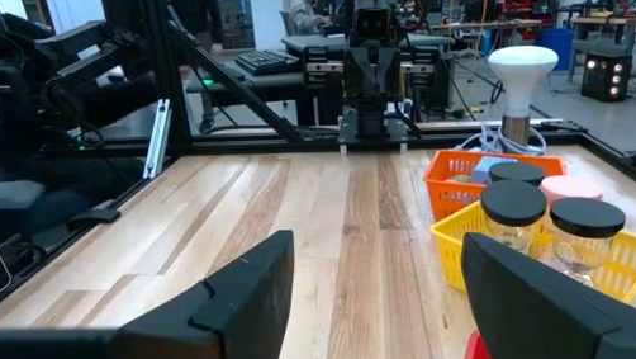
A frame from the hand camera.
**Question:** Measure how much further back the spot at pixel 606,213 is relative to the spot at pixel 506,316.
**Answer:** Estimated 7.4 in.

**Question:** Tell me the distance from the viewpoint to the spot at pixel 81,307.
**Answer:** 15.3 in.

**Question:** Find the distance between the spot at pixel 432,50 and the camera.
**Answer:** Its depth is about 21.5 in.

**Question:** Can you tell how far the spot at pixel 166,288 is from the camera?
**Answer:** 15.9 in.

